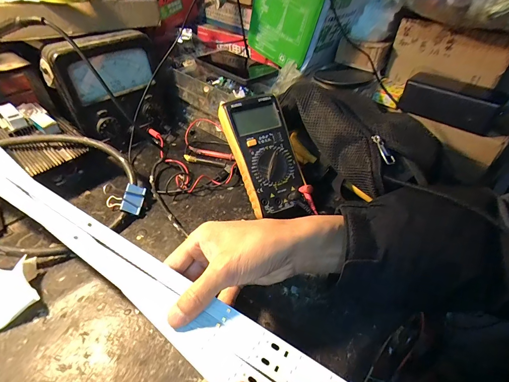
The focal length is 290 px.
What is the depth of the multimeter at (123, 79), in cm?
49.9
